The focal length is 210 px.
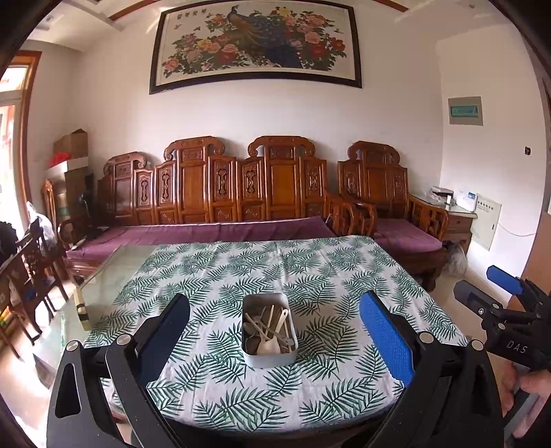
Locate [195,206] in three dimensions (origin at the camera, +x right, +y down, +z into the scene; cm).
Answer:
(-63.5, -22.0, 159.5)

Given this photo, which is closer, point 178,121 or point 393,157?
point 178,121

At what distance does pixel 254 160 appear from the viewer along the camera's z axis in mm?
1568

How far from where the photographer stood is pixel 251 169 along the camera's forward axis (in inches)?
62.18

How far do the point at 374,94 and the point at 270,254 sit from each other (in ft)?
5.514

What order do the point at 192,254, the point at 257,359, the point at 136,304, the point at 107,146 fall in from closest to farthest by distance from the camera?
the point at 257,359 → the point at 136,304 → the point at 192,254 → the point at 107,146

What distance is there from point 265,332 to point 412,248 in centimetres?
113.5

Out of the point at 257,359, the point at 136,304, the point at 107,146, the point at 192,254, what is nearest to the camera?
the point at 257,359

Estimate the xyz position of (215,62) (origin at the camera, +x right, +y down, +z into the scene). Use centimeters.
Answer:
(-48.6, -140.2, 125.5)

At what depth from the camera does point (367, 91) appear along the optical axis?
141.6 centimetres

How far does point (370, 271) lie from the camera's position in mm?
766

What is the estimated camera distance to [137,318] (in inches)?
20.07

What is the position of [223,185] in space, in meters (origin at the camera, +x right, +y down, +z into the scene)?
(-0.403, -0.378, 1.582)

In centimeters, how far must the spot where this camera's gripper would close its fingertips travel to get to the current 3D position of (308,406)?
36.0

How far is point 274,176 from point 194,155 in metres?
0.664

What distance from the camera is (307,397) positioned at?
33.3cm

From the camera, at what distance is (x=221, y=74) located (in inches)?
51.45

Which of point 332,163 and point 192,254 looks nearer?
point 192,254

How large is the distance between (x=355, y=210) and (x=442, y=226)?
2.693 ft

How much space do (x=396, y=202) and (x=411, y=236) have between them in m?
0.514

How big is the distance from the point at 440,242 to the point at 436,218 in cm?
23.8

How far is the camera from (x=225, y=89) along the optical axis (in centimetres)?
137.6

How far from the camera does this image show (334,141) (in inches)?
62.27

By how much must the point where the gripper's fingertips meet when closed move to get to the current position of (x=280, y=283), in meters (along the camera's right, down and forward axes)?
(0.018, 0.131, 0.584)

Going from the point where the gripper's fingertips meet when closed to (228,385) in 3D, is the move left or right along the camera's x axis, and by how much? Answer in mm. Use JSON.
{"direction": "left", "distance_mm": 100}

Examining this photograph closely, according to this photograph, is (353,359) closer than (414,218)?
Yes

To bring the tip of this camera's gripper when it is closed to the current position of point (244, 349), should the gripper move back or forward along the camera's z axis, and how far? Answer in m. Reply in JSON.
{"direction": "forward", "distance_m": 0.286}
